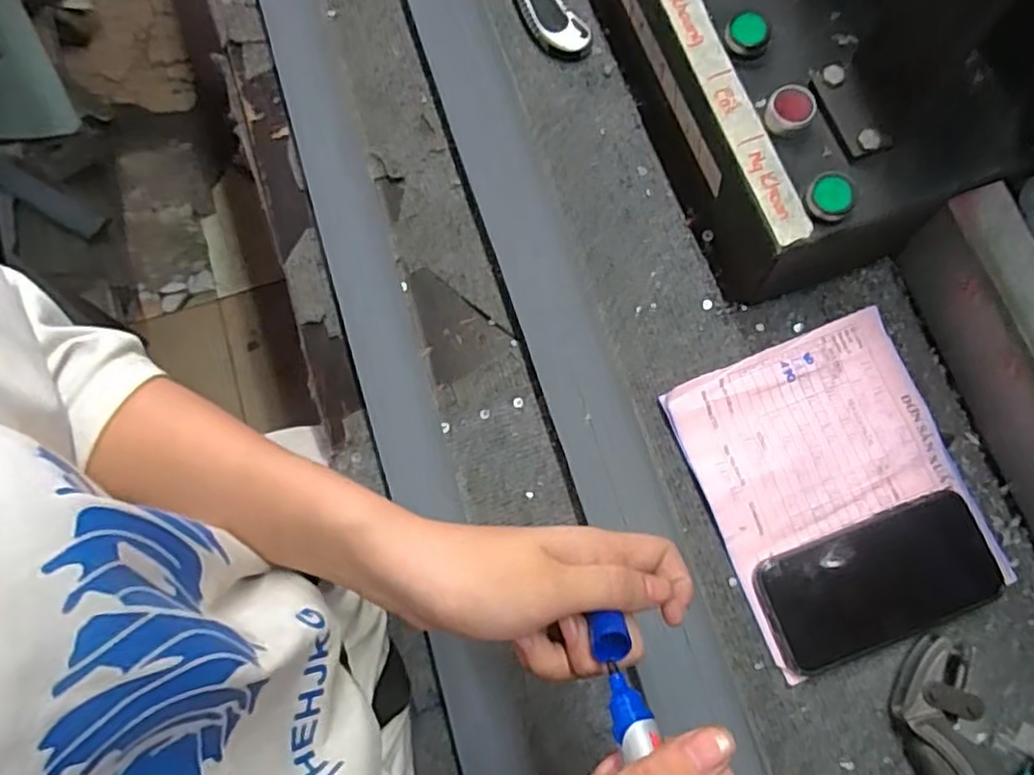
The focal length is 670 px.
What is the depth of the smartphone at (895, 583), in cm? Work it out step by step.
Opposite edges: (771, 629), (986, 538)
Physical size across the view ≈ 14.8 cm
Size in pixels = √((986 − 771)² + (629 − 538)²) = 233 px
Distance from the camera = focal length × physical size / size in pixels = 670 × 14.8 / 233 = 42.6 cm
